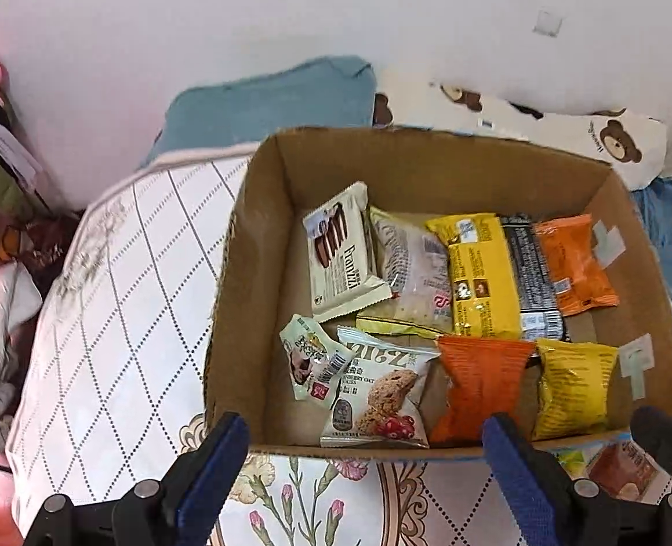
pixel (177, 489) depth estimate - 67 mm
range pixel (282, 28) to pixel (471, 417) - 1171 mm
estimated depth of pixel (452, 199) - 349 mm
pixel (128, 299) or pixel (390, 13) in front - pixel (128, 299)
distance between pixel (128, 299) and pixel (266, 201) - 196 mm
